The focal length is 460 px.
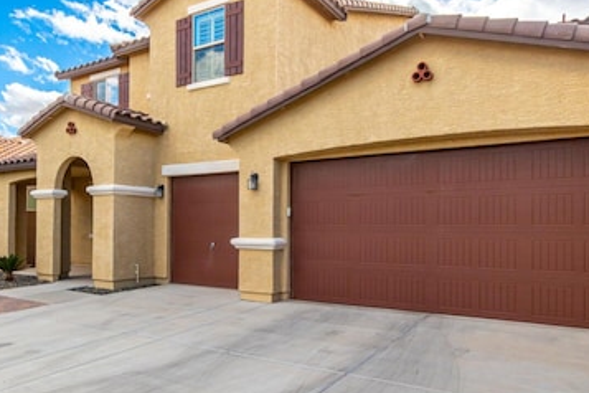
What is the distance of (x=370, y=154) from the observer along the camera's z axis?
868 cm

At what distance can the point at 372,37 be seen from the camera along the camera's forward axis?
604 inches

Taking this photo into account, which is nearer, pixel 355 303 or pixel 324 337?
pixel 324 337

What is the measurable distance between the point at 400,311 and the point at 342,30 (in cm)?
895

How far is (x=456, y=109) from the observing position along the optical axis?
7.55m

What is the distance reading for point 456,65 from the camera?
24.7 ft

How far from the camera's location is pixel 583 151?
7205 mm

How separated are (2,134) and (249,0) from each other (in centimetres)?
1663

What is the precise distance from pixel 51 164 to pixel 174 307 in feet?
20.6

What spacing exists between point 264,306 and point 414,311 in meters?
2.67

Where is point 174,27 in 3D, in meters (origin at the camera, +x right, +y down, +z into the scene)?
(-3.32, -4.54, 12.35)

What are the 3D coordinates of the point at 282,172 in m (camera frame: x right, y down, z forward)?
(-0.29, -0.46, 9.34)

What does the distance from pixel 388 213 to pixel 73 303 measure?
253 inches

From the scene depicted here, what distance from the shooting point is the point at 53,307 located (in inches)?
324

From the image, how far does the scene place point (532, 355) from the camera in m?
5.71

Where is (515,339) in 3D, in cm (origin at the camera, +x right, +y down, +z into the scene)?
(293, 195, 645)

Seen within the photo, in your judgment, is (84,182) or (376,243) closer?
(376,243)

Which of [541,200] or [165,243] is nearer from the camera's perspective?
[541,200]

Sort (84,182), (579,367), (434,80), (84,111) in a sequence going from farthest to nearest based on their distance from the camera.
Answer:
1. (84,182)
2. (84,111)
3. (434,80)
4. (579,367)

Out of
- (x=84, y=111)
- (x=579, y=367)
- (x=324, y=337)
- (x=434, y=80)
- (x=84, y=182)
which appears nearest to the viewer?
(x=579, y=367)

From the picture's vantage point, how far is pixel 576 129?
22.9 feet

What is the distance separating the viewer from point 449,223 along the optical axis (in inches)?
314

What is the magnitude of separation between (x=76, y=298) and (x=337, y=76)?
22.8 ft
